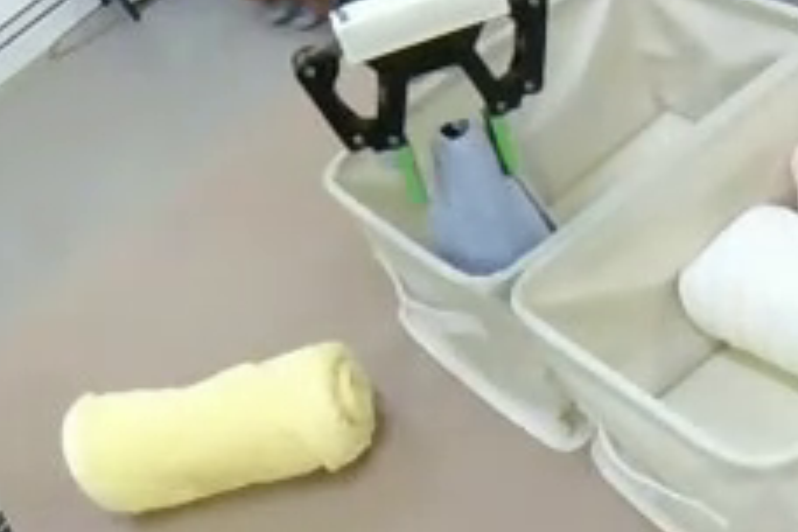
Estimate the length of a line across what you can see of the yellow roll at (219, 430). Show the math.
Physical span ≈ 7.5 cm
Edges: (208, 379), (232, 489)
Span in pixels = sqrt((232 - 208)^2 + (489 - 379)^2) = 113 px
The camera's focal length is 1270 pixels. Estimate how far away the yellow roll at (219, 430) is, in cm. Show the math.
Distance = focal length * physical span / span in pixels = 1270 * 7.5 / 113 = 84.3 cm
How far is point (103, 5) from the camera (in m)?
4.249
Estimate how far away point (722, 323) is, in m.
0.734
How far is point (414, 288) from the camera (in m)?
0.794
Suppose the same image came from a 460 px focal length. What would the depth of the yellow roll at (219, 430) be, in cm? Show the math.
Distance = focal length * physical span / span in pixels = 460 * 7.5 / 113 = 30.5 cm
